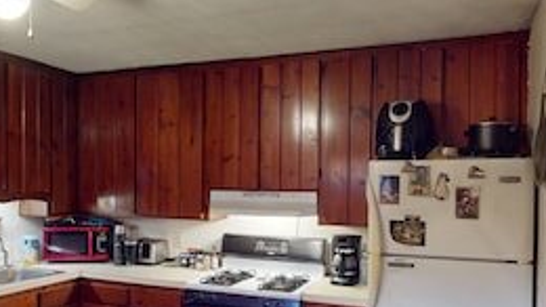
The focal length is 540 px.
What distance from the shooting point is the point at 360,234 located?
136 inches

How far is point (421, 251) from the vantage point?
270 centimetres

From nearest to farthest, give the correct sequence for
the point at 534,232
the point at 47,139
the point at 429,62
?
the point at 534,232
the point at 429,62
the point at 47,139

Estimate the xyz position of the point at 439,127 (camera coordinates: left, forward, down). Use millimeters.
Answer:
(-959, 3214, -140)

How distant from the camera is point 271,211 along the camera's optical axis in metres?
3.56

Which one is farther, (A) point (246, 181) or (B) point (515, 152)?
(A) point (246, 181)

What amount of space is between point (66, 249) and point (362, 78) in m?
2.42

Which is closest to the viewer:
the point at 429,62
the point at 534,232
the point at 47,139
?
the point at 534,232

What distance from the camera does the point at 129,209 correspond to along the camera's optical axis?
3.97 m

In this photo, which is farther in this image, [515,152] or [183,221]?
[183,221]

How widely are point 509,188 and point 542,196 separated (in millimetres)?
155

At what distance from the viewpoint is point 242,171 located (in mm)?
3652

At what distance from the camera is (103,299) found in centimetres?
357

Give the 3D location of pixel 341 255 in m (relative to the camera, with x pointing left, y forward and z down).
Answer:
(-0.40, 3.24, 0.62)

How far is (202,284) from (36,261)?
4.86ft

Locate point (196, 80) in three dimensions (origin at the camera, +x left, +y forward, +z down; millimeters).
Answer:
(550, 3790, -494)

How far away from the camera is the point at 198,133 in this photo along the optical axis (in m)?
3.77

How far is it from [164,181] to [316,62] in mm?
1364

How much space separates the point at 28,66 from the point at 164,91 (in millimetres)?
947

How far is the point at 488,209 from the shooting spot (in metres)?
2.61

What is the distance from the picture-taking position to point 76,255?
12.6 ft

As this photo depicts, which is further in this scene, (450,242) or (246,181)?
(246,181)

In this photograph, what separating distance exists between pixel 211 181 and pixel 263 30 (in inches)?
47.1
